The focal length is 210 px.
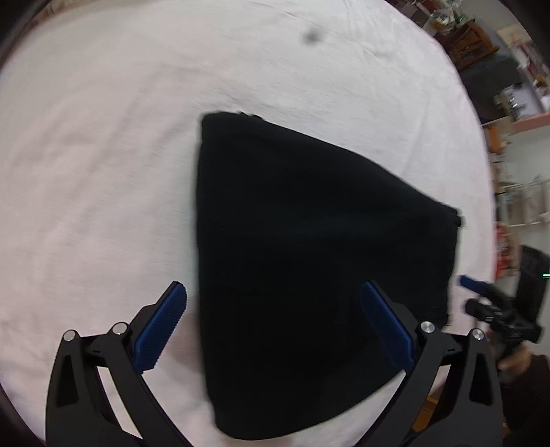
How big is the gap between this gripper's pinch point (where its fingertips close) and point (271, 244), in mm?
24

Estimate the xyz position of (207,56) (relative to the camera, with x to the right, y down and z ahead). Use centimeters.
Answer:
(-6.3, -15.7, 14.5)

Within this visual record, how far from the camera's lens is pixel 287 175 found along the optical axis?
0.492 feet

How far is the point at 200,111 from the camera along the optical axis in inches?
5.59

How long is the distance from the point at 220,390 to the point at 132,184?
0.546 feet

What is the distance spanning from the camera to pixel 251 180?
144mm

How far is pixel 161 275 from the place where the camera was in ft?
0.412

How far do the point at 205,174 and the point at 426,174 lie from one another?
0.988 feet

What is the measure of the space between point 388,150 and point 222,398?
1.014 feet

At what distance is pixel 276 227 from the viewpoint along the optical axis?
14.3 cm

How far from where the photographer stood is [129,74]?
11.7 centimetres

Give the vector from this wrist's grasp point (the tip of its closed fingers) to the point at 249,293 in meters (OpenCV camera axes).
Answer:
(-0.016, 0.011, 0.006)

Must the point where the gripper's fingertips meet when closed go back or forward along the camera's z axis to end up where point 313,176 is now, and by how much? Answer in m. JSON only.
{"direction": "forward", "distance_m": 0.024}

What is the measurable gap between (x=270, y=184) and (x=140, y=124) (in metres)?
0.112

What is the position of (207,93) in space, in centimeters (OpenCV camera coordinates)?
(-5.5, -10.9, 14.4)

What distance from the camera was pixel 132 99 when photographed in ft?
0.395

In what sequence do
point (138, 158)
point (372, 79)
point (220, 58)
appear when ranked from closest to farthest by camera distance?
1. point (138, 158)
2. point (220, 58)
3. point (372, 79)

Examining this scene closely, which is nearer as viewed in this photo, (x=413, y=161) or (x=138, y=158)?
(x=138, y=158)

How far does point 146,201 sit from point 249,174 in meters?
0.075

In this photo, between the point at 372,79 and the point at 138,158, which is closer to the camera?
the point at 138,158

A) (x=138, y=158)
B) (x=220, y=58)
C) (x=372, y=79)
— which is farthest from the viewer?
(x=372, y=79)

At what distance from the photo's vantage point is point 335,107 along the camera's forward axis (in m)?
0.193

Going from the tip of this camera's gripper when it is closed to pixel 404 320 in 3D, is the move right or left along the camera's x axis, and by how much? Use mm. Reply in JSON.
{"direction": "right", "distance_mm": 55}

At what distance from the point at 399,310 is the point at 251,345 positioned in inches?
4.10

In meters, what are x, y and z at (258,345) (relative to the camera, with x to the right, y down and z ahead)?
(-0.011, 0.087, 0.136)

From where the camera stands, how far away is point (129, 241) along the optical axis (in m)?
0.119

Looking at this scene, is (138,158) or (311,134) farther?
(311,134)
